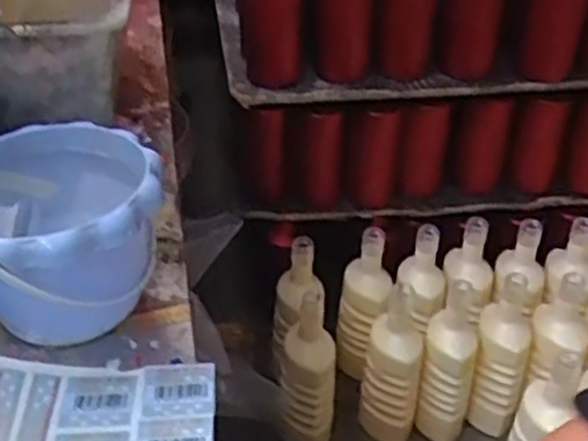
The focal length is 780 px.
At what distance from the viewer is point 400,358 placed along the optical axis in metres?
1.058

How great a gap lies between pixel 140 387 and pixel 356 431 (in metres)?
0.731

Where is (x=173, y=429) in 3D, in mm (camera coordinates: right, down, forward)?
(-76, 132, 487)

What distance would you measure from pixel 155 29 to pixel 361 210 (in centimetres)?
45.7

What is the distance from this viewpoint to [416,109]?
121.0 cm

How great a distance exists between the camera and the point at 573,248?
4.004 feet

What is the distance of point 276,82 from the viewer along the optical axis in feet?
3.973

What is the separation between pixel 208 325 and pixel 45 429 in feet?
1.753

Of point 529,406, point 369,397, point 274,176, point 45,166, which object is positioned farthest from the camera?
point 274,176

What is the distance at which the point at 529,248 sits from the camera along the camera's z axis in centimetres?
122.4

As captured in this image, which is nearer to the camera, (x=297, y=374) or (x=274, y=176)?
(x=297, y=374)

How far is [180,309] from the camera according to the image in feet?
1.908

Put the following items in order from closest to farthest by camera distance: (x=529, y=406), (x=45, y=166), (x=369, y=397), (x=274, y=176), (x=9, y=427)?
(x=9, y=427), (x=45, y=166), (x=529, y=406), (x=369, y=397), (x=274, y=176)

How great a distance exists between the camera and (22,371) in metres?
0.517

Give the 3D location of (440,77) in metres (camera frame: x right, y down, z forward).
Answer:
(0.218, -0.214, 1.171)

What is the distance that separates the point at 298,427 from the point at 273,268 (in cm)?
34.4

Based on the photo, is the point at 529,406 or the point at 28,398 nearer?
the point at 28,398

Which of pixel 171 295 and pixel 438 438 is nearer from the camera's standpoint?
pixel 171 295

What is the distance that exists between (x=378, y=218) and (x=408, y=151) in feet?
0.403

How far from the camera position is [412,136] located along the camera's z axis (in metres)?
1.273

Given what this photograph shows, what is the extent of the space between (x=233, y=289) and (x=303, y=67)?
47.8cm

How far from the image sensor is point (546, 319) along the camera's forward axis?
3.646 feet

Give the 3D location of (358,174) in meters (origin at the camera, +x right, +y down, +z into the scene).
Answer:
(0.106, -0.075, 1.272)
